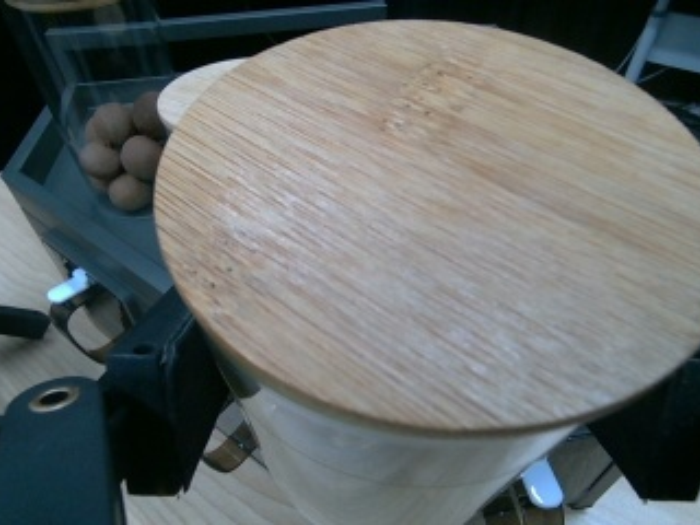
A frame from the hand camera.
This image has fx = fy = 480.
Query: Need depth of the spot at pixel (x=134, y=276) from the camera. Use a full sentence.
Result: Along the camera's viewing axis, the spot at pixel (x=134, y=276) is 213 mm out.
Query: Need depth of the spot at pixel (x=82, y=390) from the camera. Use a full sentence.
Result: Along the camera's viewing axis, the spot at pixel (x=82, y=390) is 65 mm out.
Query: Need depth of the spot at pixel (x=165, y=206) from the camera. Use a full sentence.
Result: Along the camera's viewing axis, the spot at pixel (x=165, y=206) is 60 mm out.
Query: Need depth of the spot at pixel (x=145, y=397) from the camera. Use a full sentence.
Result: Along the camera's viewing axis, the spot at pixel (x=145, y=397) is 69 mm out.
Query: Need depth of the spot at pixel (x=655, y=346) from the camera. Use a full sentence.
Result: Along the camera's viewing axis, the spot at pixel (x=655, y=346) is 50 mm out.
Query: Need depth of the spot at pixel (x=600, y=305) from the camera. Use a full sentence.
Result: Along the camera's viewing axis, the spot at pixel (x=600, y=305) is 52 mm out.
